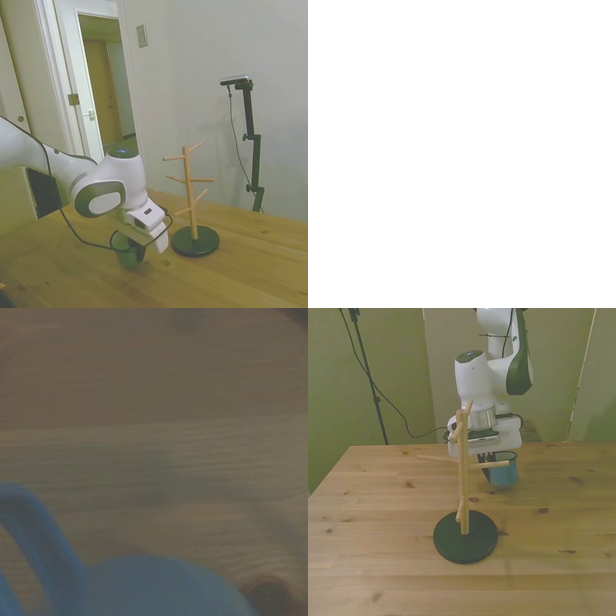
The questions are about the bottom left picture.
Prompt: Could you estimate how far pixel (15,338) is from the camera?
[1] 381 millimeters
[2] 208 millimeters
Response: 2

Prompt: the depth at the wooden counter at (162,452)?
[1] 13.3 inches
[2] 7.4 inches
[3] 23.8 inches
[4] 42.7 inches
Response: 2

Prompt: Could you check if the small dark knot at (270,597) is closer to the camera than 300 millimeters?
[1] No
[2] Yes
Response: 2

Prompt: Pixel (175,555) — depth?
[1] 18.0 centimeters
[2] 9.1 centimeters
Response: 1

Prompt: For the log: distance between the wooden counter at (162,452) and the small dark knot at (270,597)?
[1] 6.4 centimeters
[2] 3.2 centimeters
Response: 1

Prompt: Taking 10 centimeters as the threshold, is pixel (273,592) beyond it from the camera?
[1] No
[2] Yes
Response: 2

